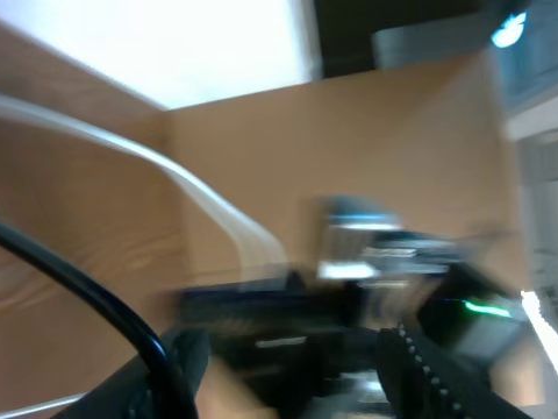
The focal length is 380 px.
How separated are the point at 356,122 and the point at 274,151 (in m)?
0.203

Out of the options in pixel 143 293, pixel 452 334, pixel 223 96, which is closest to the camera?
pixel 452 334

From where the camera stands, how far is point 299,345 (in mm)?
200

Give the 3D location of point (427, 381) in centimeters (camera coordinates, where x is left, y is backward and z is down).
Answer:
(-2.9, -7.2, 3.3)

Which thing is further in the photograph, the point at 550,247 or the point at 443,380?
the point at 550,247

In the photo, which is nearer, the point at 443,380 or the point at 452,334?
the point at 443,380

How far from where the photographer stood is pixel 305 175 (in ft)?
2.951

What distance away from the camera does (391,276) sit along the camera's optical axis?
216 millimetres

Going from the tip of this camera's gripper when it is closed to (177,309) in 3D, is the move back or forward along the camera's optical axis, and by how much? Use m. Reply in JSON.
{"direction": "forward", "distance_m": 0.104}

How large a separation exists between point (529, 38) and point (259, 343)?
311.5 cm

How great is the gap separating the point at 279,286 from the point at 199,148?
773 mm

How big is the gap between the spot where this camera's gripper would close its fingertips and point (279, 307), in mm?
105

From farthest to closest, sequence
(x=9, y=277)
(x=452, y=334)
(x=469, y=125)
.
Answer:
(x=469, y=125)
(x=9, y=277)
(x=452, y=334)

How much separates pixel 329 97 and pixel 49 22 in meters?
0.564

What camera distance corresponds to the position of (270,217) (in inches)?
36.06

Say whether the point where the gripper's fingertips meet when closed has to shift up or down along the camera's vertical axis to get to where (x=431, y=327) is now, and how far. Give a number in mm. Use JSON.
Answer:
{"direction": "down", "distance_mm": 40}

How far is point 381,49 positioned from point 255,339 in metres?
0.780

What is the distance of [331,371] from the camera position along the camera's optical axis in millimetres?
199

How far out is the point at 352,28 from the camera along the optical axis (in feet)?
2.268

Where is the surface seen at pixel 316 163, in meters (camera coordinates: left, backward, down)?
(-0.090, -0.894, -0.109)

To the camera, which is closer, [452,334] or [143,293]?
[452,334]

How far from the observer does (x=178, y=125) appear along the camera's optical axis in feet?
3.111

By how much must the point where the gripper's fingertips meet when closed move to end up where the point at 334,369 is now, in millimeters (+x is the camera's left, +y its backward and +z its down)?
(-26, -103, 51)

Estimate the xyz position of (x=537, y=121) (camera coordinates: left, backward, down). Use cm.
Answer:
(-193.7, -272.6, -65.7)

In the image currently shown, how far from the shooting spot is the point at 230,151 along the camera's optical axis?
92.9cm

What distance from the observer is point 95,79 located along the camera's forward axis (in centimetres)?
66.8

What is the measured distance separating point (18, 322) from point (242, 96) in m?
0.658
